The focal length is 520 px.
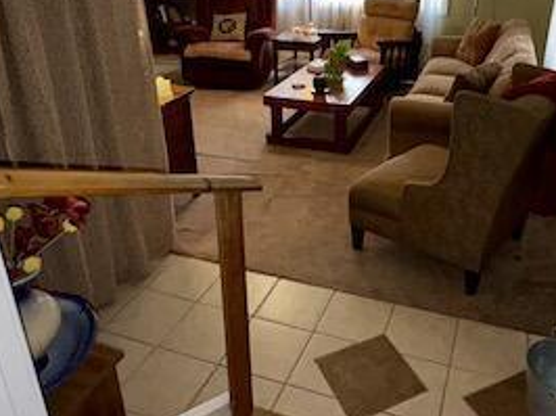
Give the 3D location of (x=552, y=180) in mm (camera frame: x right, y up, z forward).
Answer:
(1394, 143, 2456)

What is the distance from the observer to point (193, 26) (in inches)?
232

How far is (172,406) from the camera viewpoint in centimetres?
210

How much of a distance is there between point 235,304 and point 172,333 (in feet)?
3.07

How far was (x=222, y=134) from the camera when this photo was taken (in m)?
4.25

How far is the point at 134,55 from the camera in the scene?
2341 mm

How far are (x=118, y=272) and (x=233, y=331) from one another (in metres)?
1.21

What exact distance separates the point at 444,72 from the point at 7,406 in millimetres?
4112

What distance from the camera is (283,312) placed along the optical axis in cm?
246

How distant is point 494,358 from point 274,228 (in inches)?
52.9

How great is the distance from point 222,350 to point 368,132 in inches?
95.6

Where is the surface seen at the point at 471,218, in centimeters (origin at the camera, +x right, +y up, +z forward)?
(85, -3, 220)

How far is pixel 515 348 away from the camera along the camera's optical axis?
2.17 metres

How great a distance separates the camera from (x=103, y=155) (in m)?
2.34

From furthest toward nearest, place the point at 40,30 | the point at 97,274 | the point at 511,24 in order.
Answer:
1. the point at 511,24
2. the point at 97,274
3. the point at 40,30

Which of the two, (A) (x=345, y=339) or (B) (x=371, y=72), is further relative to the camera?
(B) (x=371, y=72)

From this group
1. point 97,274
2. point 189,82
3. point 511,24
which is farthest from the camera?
point 189,82

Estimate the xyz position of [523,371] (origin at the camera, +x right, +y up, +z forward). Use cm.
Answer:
(98, -62, 206)

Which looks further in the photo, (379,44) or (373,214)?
(379,44)

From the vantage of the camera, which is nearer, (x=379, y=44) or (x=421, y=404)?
(x=421, y=404)

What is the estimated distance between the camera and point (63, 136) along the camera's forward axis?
218 cm

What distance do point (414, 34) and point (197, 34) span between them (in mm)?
2369

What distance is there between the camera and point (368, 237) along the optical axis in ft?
9.45
